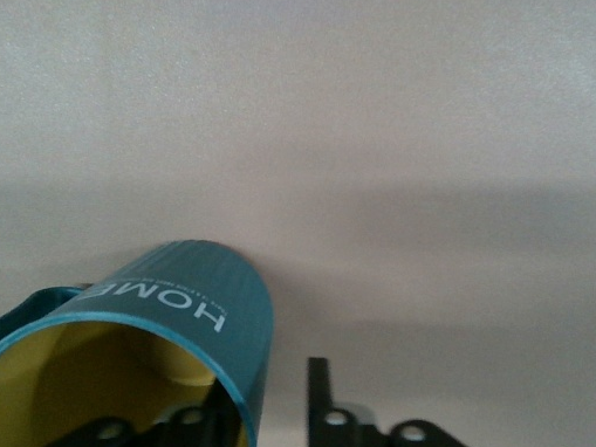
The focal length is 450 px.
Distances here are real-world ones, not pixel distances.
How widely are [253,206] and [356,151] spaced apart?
0.053m

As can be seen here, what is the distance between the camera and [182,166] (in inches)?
8.12

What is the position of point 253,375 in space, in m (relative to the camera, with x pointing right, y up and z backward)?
(-0.014, -0.047, -0.140)

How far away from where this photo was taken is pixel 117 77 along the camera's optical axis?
0.654 ft

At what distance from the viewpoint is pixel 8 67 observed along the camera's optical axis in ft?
0.656

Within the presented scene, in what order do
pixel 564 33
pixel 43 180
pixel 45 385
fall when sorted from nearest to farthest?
1. pixel 45 385
2. pixel 564 33
3. pixel 43 180

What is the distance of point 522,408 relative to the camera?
8.85 inches

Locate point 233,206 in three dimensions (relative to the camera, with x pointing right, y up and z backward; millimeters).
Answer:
(-29, 8, -209)

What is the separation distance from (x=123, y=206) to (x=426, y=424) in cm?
16.1

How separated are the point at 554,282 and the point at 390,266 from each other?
0.079 metres

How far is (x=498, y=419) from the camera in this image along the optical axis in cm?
22.7

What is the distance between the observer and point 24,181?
0.691 ft

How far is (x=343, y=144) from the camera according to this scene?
0.202 m

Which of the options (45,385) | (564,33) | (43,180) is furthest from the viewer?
(43,180)

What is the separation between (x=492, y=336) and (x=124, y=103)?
20.3 centimetres

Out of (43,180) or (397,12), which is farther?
(43,180)

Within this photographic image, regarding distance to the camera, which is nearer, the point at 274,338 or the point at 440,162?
the point at 440,162

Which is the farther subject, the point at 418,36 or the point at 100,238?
the point at 100,238

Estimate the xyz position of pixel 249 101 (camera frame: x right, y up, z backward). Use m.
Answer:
(-0.021, 0.054, -0.199)

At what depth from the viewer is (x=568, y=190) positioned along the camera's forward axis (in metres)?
0.202

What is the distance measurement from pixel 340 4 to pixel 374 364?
0.167m

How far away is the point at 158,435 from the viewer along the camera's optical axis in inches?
4.71

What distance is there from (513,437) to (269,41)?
22.7cm
